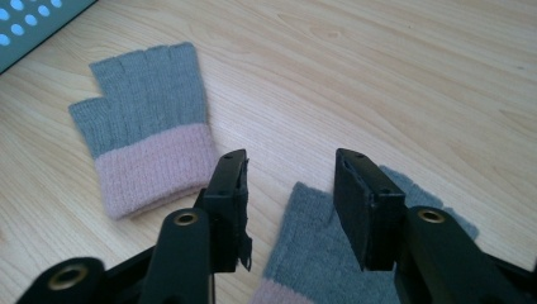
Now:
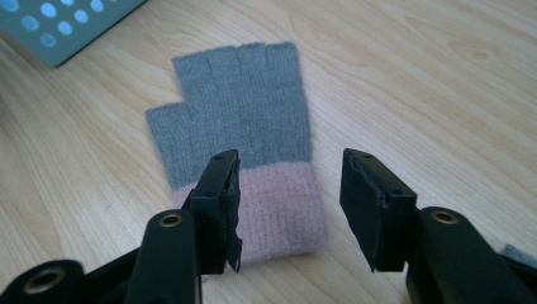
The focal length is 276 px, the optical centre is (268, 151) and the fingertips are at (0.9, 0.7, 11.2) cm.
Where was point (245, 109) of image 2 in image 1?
[152, 94]
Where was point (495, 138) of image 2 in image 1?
[344, 89]
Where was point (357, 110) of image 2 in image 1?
[243, 84]
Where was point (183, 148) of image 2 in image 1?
[102, 129]
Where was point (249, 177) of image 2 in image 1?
[155, 139]
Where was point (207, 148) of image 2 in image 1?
[122, 127]
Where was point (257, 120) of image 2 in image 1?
[162, 100]
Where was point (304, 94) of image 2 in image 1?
[200, 78]
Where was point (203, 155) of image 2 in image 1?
[119, 131]
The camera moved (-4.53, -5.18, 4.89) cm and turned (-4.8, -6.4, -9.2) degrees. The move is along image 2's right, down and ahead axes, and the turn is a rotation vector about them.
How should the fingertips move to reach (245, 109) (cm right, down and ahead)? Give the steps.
Match in image 1: (152, 94)
Lens distortion: small
With the camera's turn undone = (152, 94) rotated by (4.8, 6.4, 9.2) degrees = (197, 57)
Disparity in y = 57 - 109 = -52 px
Pixels from centre = 57 - 151 = -94 px
Depth = (focal length × move down - pixels from centre × move ahead) / disparity = (276 × (-5.18) - (-94) × 4.89) / (-52) = (-1429.68 - (-459.66)) / (-52) = -970.02 / (-52) = 18.7 cm
Right of the camera = (x - centre x) × depth / focal length = (245 - 268) × 18.7 / 276 = -1.6 cm
Down from the camera = (y - centre y) × depth / focal length = (109 - 151) × 18.7 / 276 = -2.8 cm
Offset = (right, down, depth) - fingertips = (-1.6, -2.8, 18.7) - (0.9, 0.7, 11.2) = (-2.5, -3.5, 7.5) cm
Between the fingers? no
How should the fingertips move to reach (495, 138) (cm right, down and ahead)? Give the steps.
Match in image 1: (344, 89)
Lens distortion: small
With the camera's turn undone = (344, 89) rotated by (4.8, 6.4, 9.2) degrees = (392, 78)
Disparity in x = 392 - 495 = -103 px
Pixels from centre = 392 - 268 = 124 px
Depth = (focal length × move right - pixels from centre × move ahead) / disparity = (276 × (-4.53) - 124 × 4.89) / (-103) = (-1250.28 - 606.36) / (-103) = -1856.64 / (-103) = 18.0 cm
Right of the camera ≈ 15.0 cm
Down from the camera ≈ -0.9 cm
Offset = (right, down, depth) - fingertips = (15.0, -0.9, 18.0) - (0.9, 0.7, 11.2) = (14.1, -1.6, 6.8) cm
Between the fingers? no
